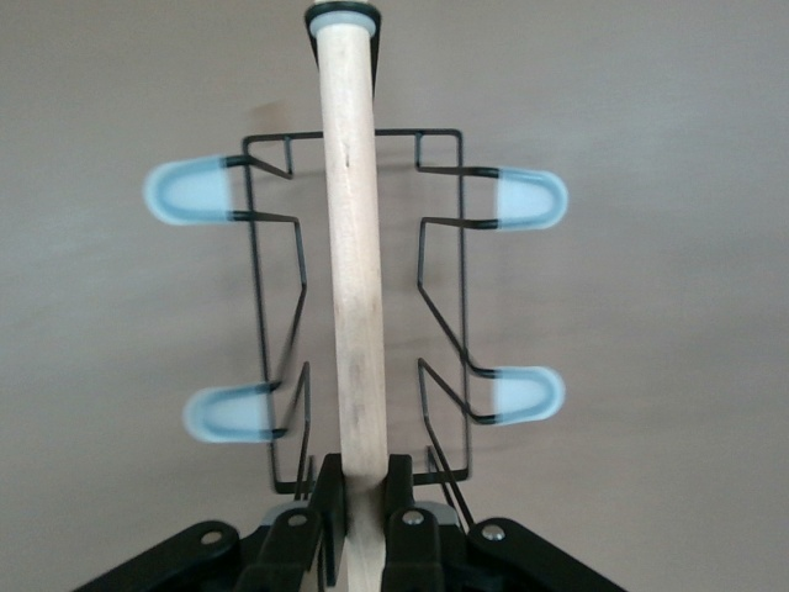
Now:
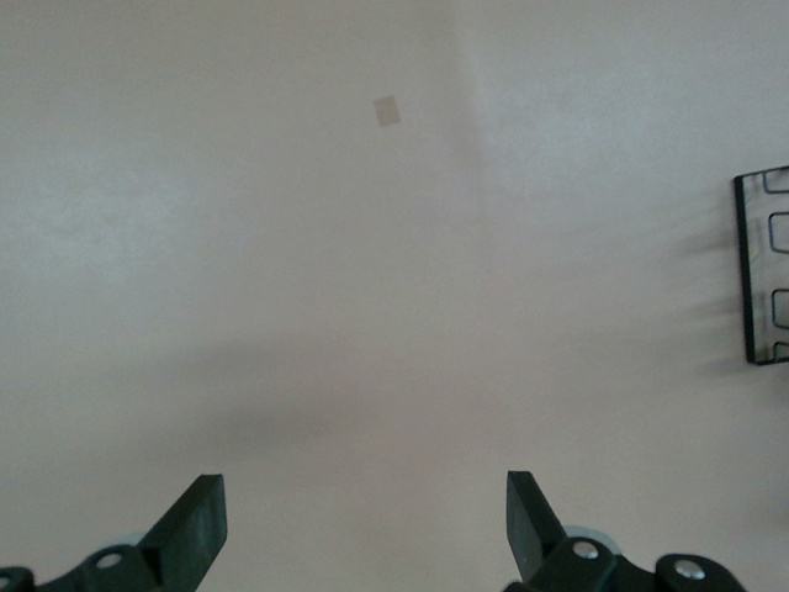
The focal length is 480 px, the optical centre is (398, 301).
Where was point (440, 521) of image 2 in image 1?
out of view
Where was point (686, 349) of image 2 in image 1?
[747, 471]
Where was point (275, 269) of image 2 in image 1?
[125, 357]
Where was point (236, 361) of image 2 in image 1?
[76, 489]
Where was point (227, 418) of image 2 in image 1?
[67, 569]
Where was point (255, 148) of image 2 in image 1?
[88, 182]
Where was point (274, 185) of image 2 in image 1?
[117, 236]
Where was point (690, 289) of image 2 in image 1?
[753, 380]
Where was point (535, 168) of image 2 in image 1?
hidden
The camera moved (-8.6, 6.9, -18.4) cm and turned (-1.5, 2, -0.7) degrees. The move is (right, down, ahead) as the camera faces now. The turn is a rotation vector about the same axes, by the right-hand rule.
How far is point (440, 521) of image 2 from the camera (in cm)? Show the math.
In image 1: out of view, so can't triangulate
Depth ≈ 59.6 cm
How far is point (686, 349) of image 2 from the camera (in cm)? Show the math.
In image 1: (747, 471)
Lens distortion: small
Corrected for the turn = (747, 471) rotated by (1.5, -2, 0.7) degrees = (717, 457)
Shift in y = 457 − 349 = 108 px
Pixels from centre = 457 − 301 = 156 px
Depth = (focal length × move down − pixels from centre × move ahead) / shift = (480 × 6.9 − 156 × (-18.4)) / 108 = (3312 − (-2870.4)) / 108 = 6182.4 / 108 = 57.2 cm
